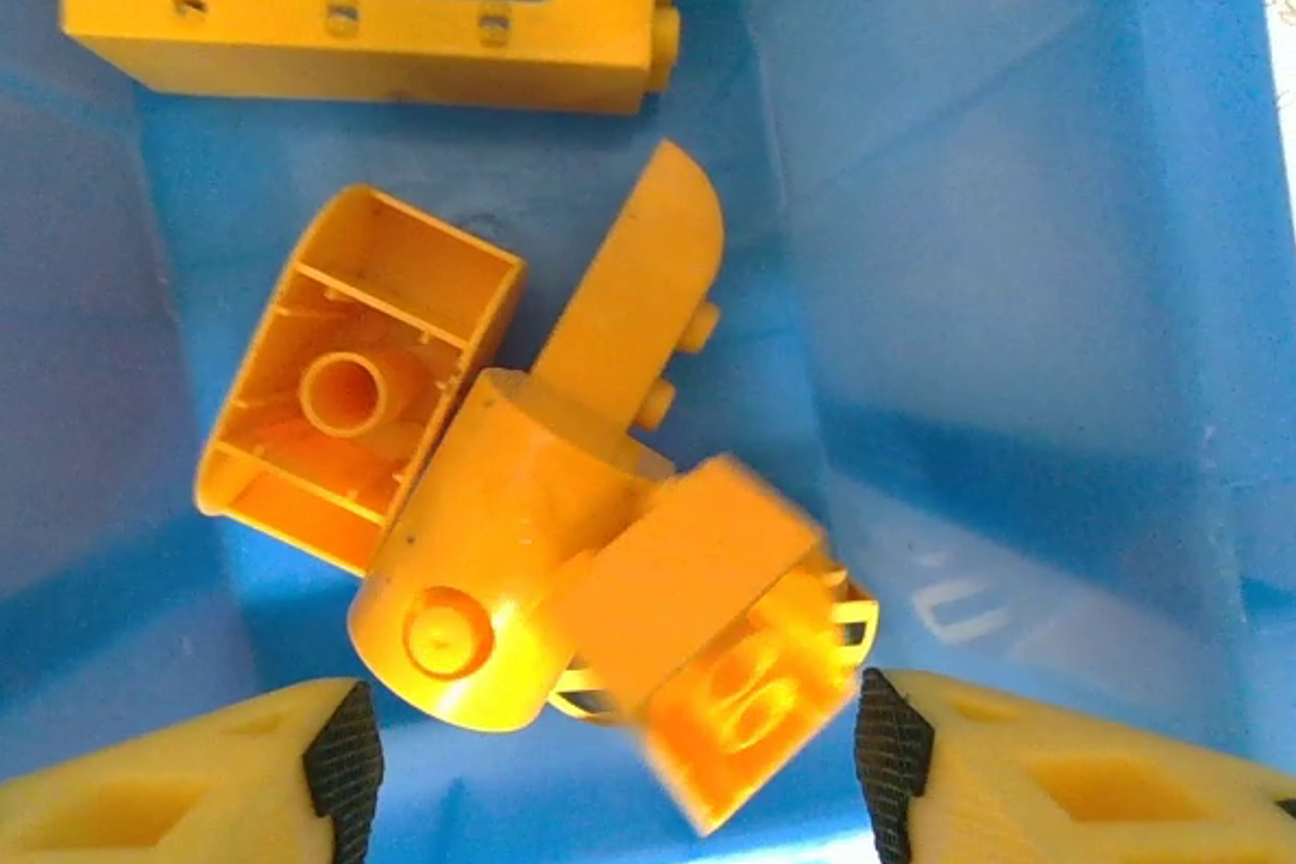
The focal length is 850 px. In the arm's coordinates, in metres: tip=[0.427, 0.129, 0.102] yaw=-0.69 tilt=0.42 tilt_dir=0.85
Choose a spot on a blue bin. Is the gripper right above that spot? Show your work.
Blue bin: at (972, 96)
Going straight down, the gripper lands at: (615, 676)
Offset right in the picture ≈ 0.042 m
Offset up in the picture ≈ 0.070 m
Picture right, in the arm's axes = (cos(yaw), sin(yaw)) = (cos(-0.69), sin(-0.69)) = (0.771, -0.637)
Picture up, in the arm's axes = (-sin(yaw), cos(yaw)) = (0.637, 0.771)
Move = offset right × picture right + offset up × picture up = 0.042 × (0.771, -0.637) + 0.070 × (0.637, 0.771) = (0.077, 0.027) m
Goal = tip + move = (0.427, 0.129) + (0.077, 0.027) = (0.504, 0.156) m
Distance to move = √(0.077² + 0.027²) = 0.082 m
Lined up (within 0.02 m)? 0.082 ≥ 0.02, so no
